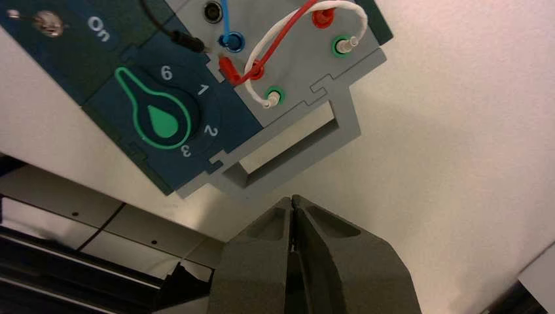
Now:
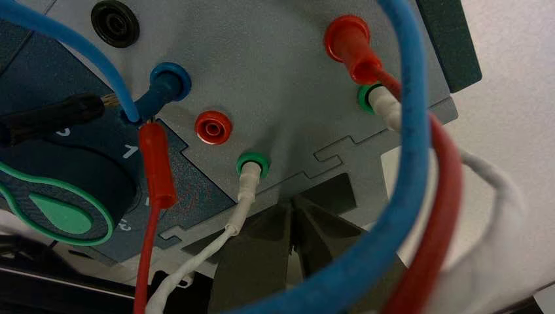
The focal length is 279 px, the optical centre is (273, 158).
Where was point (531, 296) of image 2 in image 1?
[517, 281]
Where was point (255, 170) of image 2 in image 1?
[276, 95]
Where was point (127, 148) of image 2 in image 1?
[202, 87]
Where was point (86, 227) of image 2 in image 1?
[173, 132]
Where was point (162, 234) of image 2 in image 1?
[210, 159]
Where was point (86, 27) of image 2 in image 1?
[197, 14]
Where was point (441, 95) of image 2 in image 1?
[374, 46]
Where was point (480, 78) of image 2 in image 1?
[392, 36]
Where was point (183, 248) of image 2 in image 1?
[224, 172]
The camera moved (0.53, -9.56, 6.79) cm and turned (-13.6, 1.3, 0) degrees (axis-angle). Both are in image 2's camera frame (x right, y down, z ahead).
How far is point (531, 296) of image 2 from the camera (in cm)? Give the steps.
Same point in image 1: (517, 281)
Lens distortion: small
With the camera's turn undone = (517, 281) rotated by (13.6, -1.3, 0) degrees = (490, 207)
Parallax in y = 207 - 296 = -89 px
Pixels from centre = 207 - 158 = 49 px
Depth = (focal length * move down - pixels from centre * move ahead) / parallax = (279 * (-9.56) - 49 * 6.79) / (-89) = (-2667.24 - 332.71) / (-89) = -2999.95 / (-89) = 33.7 cm
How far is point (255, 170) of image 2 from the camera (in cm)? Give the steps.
Same point in image 1: (276, 95)
Lens distortion: small
With the camera's turn undone = (276, 95) rotated by (13.6, -1.3, 0) degrees = (270, 20)
Parallax in y = 20 - 170 = -150 px
Pixels from centre = 20 - 158 = -138 px
Depth = (focal length * move down - pixels from centre * move ahead) / parallax = (279 * (-9.56) - (-138) * 6.79) / (-150) = (-2667.24 - (-937.02)) / (-150) = -1730.22 / (-150) = 11.5 cm
